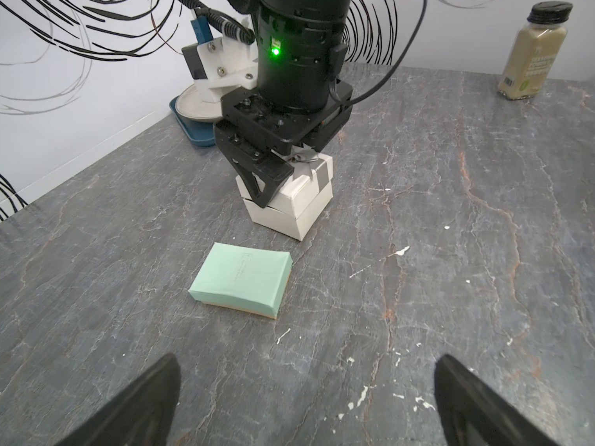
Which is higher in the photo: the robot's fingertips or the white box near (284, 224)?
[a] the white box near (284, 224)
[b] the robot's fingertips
[a]
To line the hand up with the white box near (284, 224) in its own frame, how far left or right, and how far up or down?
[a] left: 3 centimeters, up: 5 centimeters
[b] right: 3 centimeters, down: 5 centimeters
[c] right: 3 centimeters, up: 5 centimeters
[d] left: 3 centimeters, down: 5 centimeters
[d]
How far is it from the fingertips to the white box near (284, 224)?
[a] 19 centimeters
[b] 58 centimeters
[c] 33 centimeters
[a]
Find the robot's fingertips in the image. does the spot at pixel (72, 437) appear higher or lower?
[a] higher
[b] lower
[b]
